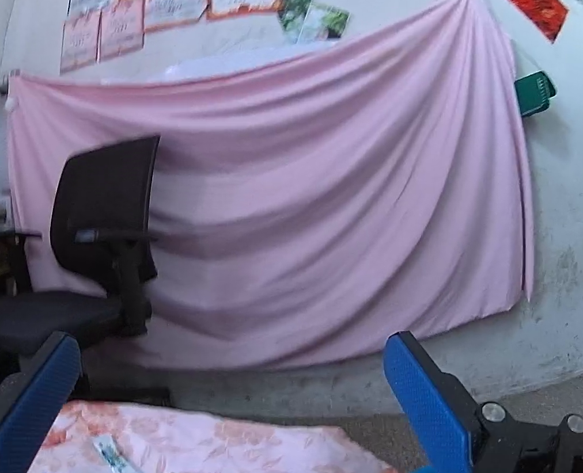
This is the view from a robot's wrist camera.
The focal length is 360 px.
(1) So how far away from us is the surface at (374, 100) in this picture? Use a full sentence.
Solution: The distance from the camera to the surface at (374, 100) comes out to 101.6 cm.
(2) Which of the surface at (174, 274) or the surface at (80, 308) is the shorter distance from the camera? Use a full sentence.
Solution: Weighing the surface at (174, 274) against the surface at (80, 308) for camera distance, the nearer is the surface at (80, 308).
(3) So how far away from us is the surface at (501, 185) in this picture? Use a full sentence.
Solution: The distance between the lens and the surface at (501, 185) is 97.6 cm.
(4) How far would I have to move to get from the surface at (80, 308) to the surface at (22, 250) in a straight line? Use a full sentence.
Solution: The segment joining the surface at (80, 308) and the surface at (22, 250) has a length of 40.7 cm.
